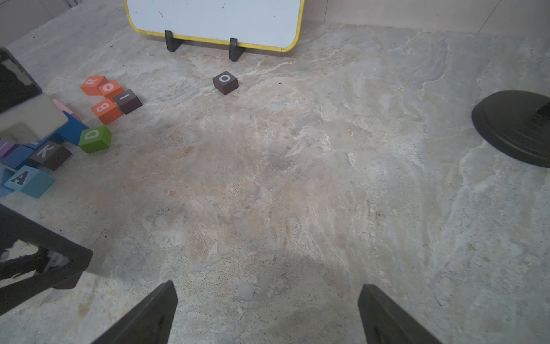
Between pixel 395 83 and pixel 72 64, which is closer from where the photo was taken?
pixel 395 83

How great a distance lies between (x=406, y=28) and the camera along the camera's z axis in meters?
0.40

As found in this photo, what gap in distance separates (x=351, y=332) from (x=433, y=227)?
0.431ft

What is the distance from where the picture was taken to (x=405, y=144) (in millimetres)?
254

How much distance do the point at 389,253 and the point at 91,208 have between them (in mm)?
335

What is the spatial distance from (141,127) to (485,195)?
453 mm

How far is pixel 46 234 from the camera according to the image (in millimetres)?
143

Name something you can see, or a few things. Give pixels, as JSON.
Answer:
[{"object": "block", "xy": [27, 180]}]

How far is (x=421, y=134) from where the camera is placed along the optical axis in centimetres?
26.0

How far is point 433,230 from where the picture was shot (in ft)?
0.65

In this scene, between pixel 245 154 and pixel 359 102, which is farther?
pixel 359 102

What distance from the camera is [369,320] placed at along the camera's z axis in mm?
86

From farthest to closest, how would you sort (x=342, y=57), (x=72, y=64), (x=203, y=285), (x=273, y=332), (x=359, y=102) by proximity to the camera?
(x=72, y=64) → (x=342, y=57) → (x=359, y=102) → (x=203, y=285) → (x=273, y=332)

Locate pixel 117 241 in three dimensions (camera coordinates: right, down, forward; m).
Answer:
(-0.162, 0.060, 0.209)

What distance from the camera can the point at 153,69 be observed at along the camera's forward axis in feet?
1.22

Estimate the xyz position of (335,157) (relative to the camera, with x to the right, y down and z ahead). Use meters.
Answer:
(0.088, -0.030, 0.250)

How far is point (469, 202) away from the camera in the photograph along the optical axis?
0.21 metres

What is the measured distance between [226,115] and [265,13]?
0.592 ft
